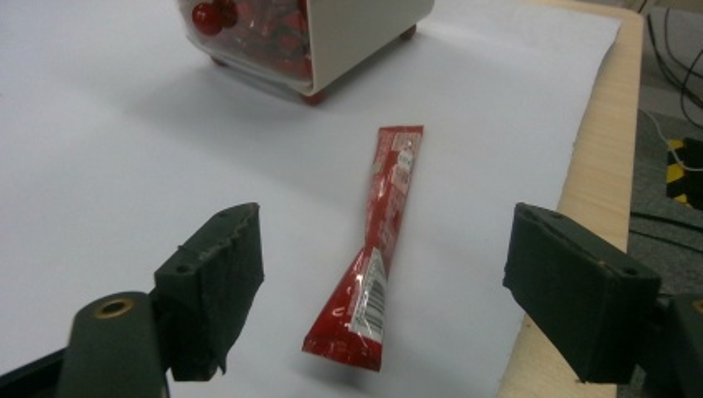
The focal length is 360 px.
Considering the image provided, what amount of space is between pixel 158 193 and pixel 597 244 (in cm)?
19.4

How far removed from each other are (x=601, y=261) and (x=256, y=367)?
0.118m

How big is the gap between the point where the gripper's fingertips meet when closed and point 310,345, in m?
0.049

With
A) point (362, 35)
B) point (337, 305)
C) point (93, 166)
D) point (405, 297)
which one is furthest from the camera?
point (362, 35)

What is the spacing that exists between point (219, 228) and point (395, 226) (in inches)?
3.74

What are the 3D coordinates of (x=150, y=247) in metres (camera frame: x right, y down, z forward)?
(-0.094, 0.023, 0.169)

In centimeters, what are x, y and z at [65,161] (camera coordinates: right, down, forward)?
(-16.7, -2.2, 20.9)

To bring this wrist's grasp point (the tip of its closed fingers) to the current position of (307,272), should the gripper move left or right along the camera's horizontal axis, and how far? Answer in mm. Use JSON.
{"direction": "left", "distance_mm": 28}

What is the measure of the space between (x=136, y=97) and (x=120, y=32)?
0.119 meters

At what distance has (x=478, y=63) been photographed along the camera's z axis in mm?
282

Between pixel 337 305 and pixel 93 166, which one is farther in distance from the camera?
pixel 93 166

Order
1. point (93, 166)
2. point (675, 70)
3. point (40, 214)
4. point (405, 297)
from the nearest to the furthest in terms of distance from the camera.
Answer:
point (405, 297)
point (40, 214)
point (93, 166)
point (675, 70)

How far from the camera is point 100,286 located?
0.512 feet

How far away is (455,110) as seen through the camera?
9.50 inches

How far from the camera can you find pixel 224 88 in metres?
0.259

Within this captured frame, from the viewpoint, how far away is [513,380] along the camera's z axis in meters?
0.138

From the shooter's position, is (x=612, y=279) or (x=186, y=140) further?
(x=186, y=140)

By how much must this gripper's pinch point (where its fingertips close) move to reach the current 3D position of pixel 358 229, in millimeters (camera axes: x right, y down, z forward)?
(-5, 8, 63)

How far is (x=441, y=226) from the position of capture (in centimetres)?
17.8

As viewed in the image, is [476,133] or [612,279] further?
[476,133]

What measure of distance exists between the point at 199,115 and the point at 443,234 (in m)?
0.174

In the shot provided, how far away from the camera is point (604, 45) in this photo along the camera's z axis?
0.305m

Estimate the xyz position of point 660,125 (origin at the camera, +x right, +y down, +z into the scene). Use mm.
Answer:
(1120, -266, 1293)

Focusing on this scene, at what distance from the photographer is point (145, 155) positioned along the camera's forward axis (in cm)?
21.2

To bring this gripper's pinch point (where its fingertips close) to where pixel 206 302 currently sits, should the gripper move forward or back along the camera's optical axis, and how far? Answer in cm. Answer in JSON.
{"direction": "back", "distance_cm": 4.6}

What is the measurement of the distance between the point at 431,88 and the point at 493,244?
0.440ft

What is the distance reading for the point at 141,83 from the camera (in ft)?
0.868
